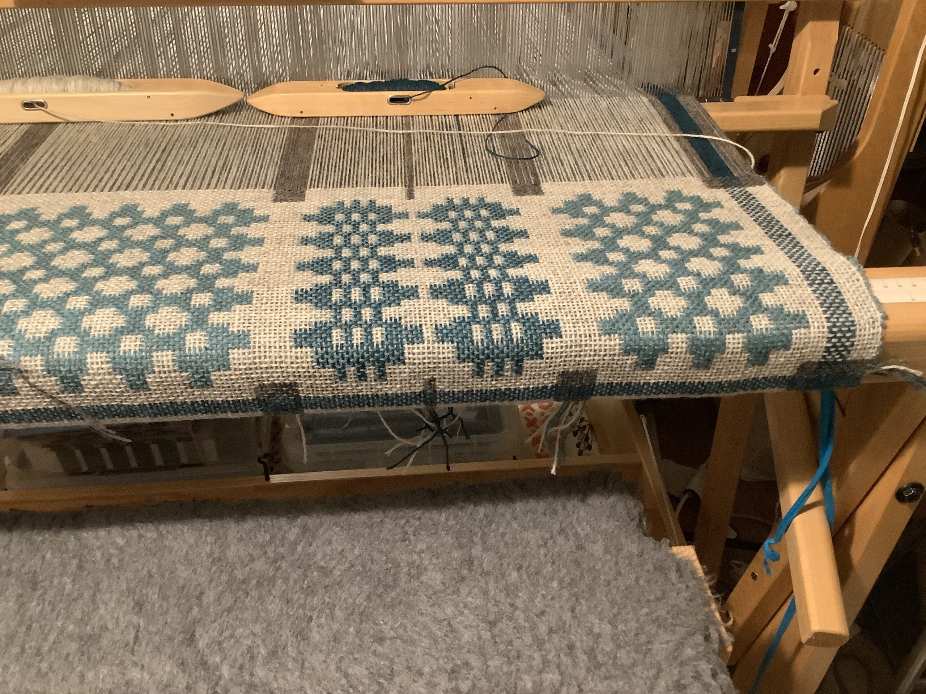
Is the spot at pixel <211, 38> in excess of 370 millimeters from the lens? yes
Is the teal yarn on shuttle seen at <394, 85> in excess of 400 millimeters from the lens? yes
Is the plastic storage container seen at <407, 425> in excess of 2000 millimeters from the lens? no
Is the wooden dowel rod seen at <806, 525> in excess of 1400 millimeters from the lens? no
